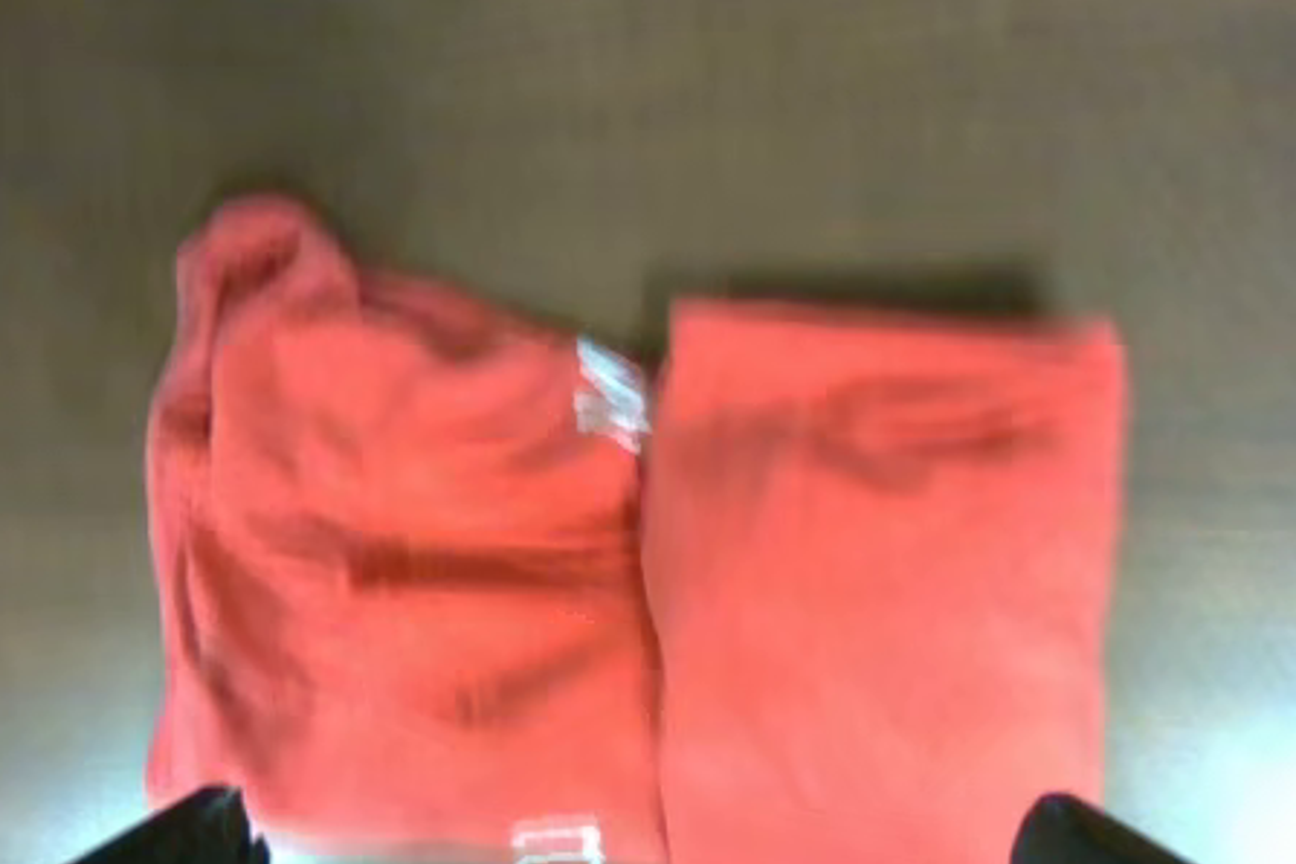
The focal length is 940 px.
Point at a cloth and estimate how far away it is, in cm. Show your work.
Pixel: (413, 685)
Edge pixels: (404, 279), (404, 848)
Size in the image = 848 - 279 = 569 px
Real size ≈ 24.3 cm
Distance from the camera = focal length * real size / size in the image = 940 * 24.3 / 569 = 40.1 cm
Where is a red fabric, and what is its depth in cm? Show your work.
Pixel: (882, 505)
Edge pixels: (655, 620), (1101, 645)
Size in the image = sqrt((1101 - 655)^2 + (645 - 620)^2) = 447 px
Real size ≈ 14.8 cm
Distance from the camera = focal length * real size / size in the image = 940 * 14.8 / 447 = 31.1 cm
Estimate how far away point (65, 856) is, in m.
0.48
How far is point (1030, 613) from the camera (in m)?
0.30
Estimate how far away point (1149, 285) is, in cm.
31.8
